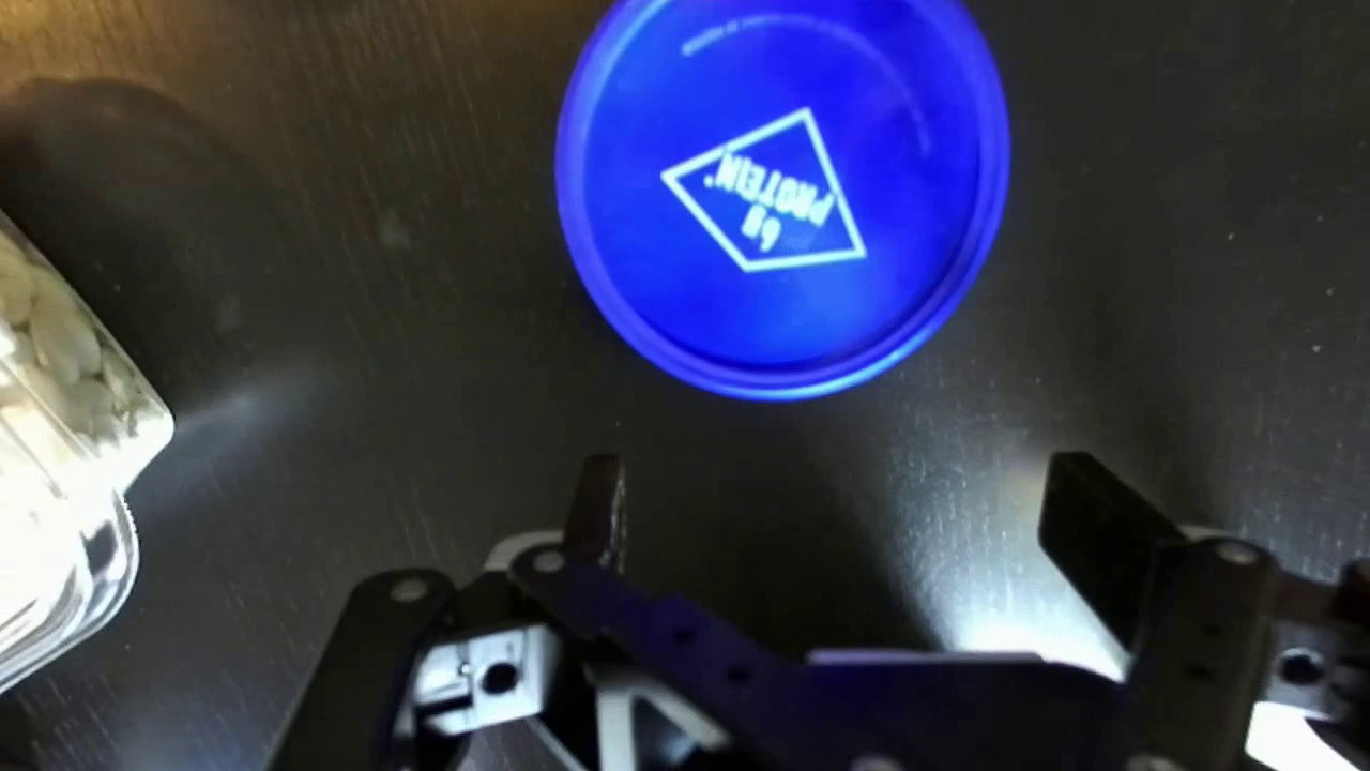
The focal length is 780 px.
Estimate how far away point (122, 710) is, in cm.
25.1
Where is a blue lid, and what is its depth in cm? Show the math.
Location: (782, 137)
Endpoints: (559, 200), (1003, 200)
Span in pixels = 1003 - 559 = 444 px
Physical span: about 8.6 cm
Distance = focal length * physical span / span in pixels = 780 * 8.6 / 444 = 15.1 cm
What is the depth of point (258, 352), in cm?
21.8
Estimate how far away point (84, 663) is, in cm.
24.5
